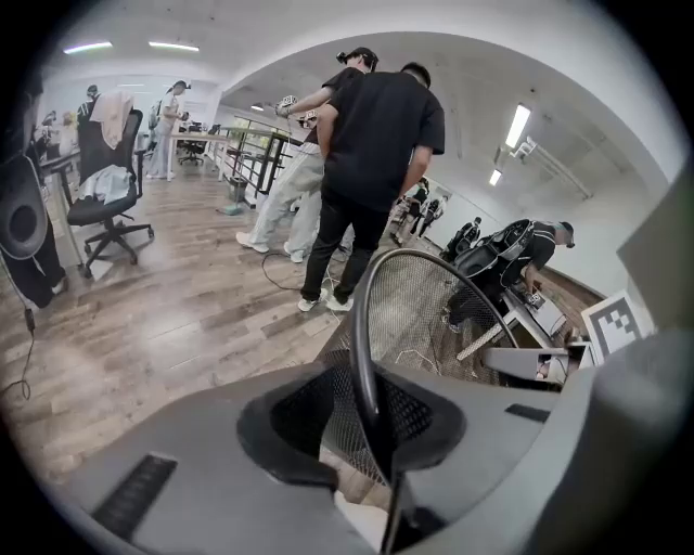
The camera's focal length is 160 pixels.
[request] distance the point at column 285, row 176 and the point at column 492, row 262
A. 3.9 m
B. 2.0 m
[reply] B
[request] Nearer to camera: the point at column 226, row 207, or the point at column 401, row 169?
A. the point at column 401, row 169
B. the point at column 226, row 207
[reply] A
[request] Not the pixel distance, the real one: how far is the point at column 354, row 150 from the point at column 401, row 169?
A. 0.1 m
B. 0.2 m
[reply] B
[request] distance camera the point at column 492, row 262
A. 2.0 m
B. 0.9 m
C. 2.9 m
D. 1.4 m
[reply] D
